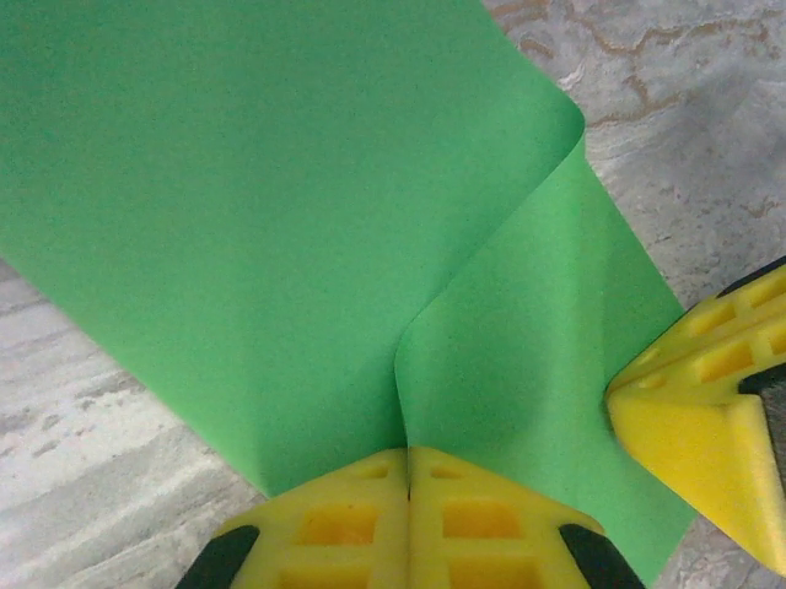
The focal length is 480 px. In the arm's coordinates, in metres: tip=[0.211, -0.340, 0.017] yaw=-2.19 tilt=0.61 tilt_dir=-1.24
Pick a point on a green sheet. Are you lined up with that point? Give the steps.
Green sheet: pixel (247, 184)
Where the gripper would land if lowered straight down: (402, 473)
Gap right in the picture ≈ -0.030 m
Gap up in the picture ≈ 0.055 m
Picture right, in the arm's axes = (cos(yaw), sin(yaw)) = (cos(-2.19), sin(-2.19)) = (-0.580, -0.814)
Picture up, in the arm's axes = (-sin(yaw), cos(yaw)) = (0.814, -0.580)
Move = gap right · picture right + gap up · picture up = -0.030 · (-0.580, -0.814) + 0.055 · (0.814, -0.580) = (0.062, -0.007) m
New position = tip + move = (0.211, -0.340) + (0.062, -0.007) = (0.273, -0.347) m
Length of the move = √(0.062² + (-0.007)²) = 0.062 m
Lined up (within 0.02 m)? 0.062 ≥ 0.02, so no
